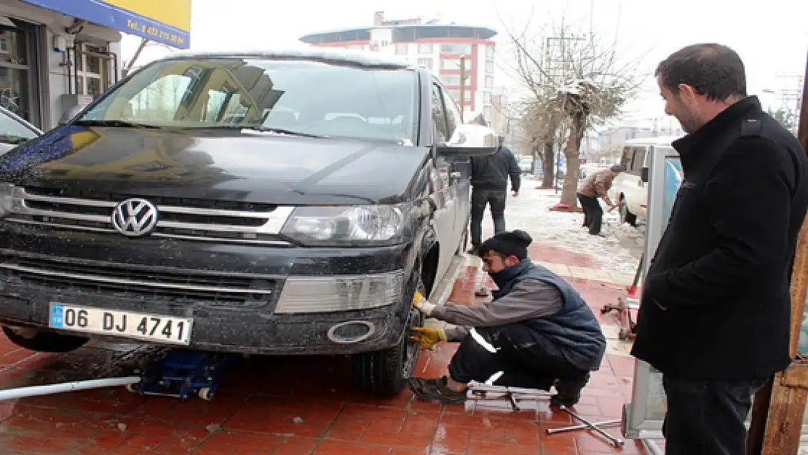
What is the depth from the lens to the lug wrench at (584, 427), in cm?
338.3
